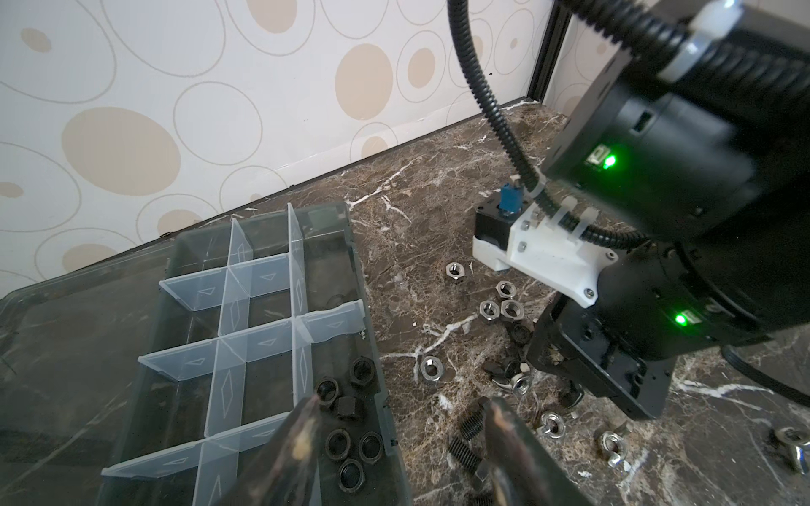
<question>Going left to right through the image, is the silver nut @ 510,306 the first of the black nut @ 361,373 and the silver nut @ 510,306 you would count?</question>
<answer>No.</answer>
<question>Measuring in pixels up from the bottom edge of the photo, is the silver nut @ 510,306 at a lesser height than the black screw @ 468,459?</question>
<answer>No.</answer>
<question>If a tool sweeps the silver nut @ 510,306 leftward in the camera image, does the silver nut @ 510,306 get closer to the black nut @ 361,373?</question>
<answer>Yes.</answer>
